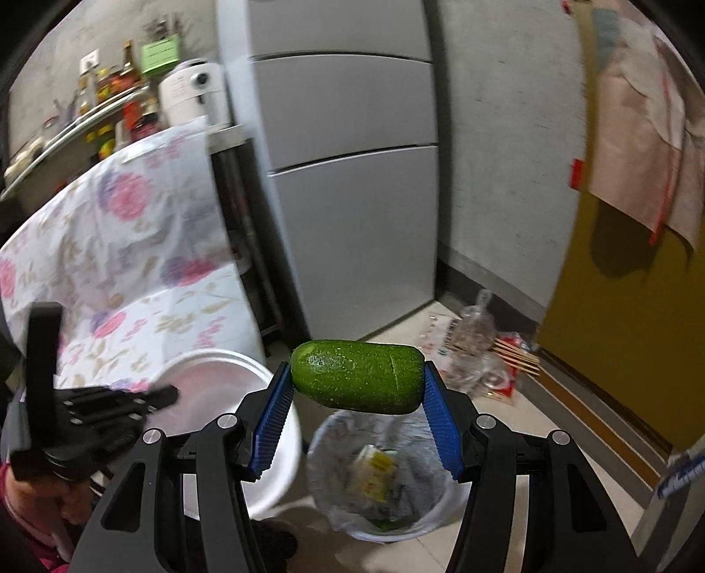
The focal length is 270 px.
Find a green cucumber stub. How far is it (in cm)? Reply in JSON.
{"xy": [363, 377], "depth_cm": 10.8}
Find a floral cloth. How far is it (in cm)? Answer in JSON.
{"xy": [131, 247], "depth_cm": 44.1}
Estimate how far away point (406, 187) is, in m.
0.71
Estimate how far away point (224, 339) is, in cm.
33.1
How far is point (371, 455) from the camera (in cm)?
47.8
